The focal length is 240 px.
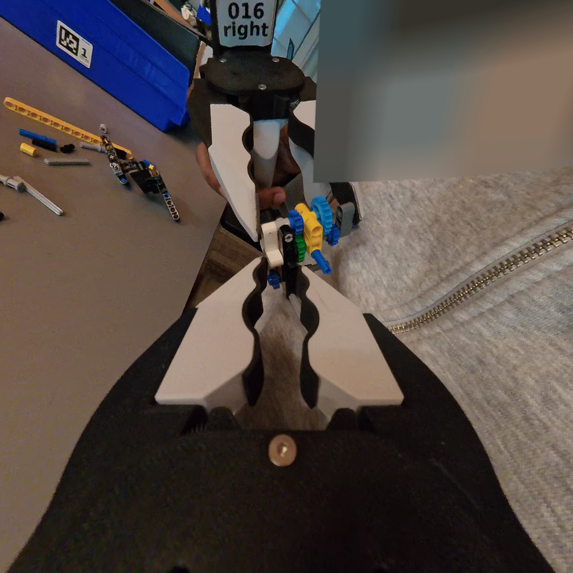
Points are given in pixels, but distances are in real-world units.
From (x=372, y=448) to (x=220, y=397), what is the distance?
3.9 centimetres

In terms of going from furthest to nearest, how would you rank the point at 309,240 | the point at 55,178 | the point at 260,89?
the point at 55,178
the point at 260,89
the point at 309,240

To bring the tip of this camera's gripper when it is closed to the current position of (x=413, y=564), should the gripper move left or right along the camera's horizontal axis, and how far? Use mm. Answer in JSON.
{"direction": "right", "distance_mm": 20}

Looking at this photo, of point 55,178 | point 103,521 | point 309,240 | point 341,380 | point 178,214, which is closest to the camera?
point 103,521

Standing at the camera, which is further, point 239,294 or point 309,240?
point 309,240

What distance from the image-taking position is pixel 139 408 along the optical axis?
61mm

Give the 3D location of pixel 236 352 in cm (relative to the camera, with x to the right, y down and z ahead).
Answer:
(-1.6, 2.1, 7.7)

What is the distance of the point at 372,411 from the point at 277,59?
245mm

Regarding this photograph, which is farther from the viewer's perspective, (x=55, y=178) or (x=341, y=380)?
(x=55, y=178)

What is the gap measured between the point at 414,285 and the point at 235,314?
0.108 metres

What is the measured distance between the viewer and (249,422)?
156 mm

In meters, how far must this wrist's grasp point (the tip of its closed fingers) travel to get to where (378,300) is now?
0.063

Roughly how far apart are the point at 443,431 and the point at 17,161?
0.321m

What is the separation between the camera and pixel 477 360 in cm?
10.1

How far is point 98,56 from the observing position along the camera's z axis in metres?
0.337

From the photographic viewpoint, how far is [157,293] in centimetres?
20.2

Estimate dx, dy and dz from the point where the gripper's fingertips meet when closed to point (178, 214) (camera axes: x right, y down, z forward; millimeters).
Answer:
(-124, -68, 123)

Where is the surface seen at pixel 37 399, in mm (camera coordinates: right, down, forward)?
(-123, 56, 119)

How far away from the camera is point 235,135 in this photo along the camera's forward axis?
145mm

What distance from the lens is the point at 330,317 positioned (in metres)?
0.091

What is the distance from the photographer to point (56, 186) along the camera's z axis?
0.204m

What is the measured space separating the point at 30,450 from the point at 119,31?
47.4cm

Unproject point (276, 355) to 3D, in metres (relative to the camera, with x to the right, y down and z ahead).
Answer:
(-0.008, 0.050, 0.175)

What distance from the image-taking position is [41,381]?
0.124 m

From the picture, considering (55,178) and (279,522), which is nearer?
(279,522)

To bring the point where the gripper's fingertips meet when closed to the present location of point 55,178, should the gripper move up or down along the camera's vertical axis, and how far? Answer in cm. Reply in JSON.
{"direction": "up", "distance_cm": 7.9}
